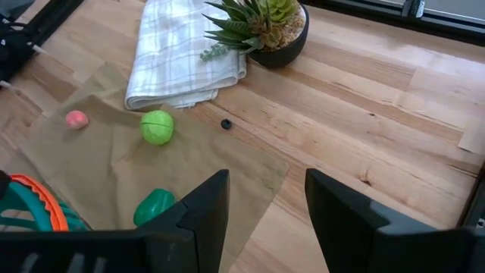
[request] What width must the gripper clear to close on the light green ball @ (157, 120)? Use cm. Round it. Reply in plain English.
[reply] The light green ball @ (157, 120) is roughly 5 cm across.
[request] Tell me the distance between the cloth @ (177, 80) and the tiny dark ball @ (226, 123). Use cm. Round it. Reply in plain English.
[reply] The segment joining the cloth @ (177, 80) and the tiny dark ball @ (226, 123) has a length of 11 cm.
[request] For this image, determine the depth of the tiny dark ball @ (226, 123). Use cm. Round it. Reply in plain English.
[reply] In camera coordinates, the tiny dark ball @ (226, 123) has a depth of 37 cm.
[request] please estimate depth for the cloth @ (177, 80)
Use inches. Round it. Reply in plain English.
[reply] The cloth @ (177, 80) appears at a camera distance of 16 in.
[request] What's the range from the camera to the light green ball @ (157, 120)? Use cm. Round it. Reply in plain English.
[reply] From the viewpoint of this photo, the light green ball @ (157, 120) is 36 cm away.
